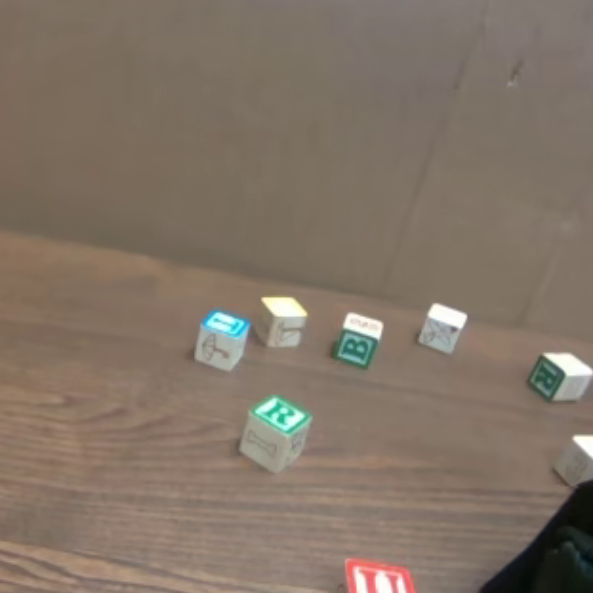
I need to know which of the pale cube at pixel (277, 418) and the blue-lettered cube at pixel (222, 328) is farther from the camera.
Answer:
That's the blue-lettered cube.
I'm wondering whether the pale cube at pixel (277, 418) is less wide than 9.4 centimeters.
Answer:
yes
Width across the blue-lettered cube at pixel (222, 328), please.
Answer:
The blue-lettered cube at pixel (222, 328): about 3 centimeters.
